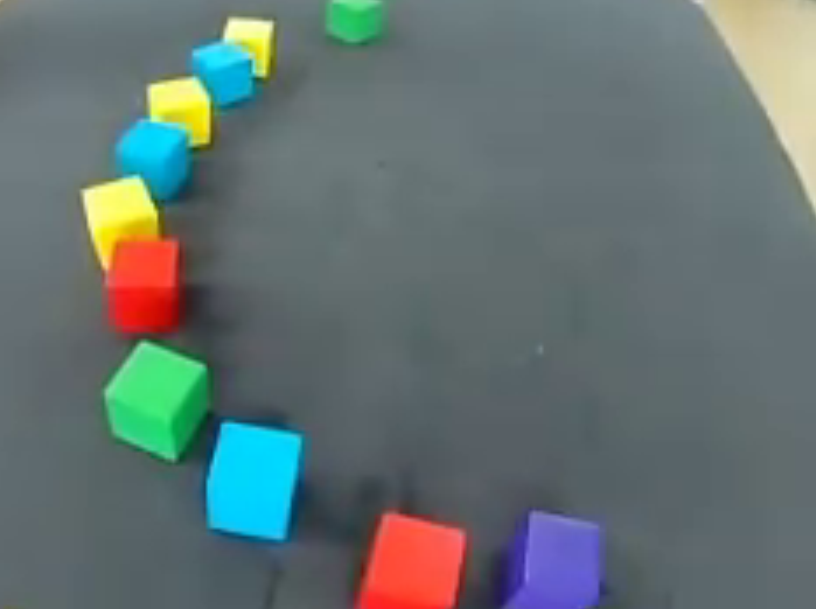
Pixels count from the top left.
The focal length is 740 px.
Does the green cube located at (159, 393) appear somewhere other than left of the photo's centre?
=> no
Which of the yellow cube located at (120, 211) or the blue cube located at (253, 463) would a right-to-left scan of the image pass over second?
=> the yellow cube
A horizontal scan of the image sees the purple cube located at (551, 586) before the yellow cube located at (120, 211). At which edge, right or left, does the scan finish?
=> left
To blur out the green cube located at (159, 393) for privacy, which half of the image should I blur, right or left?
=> left
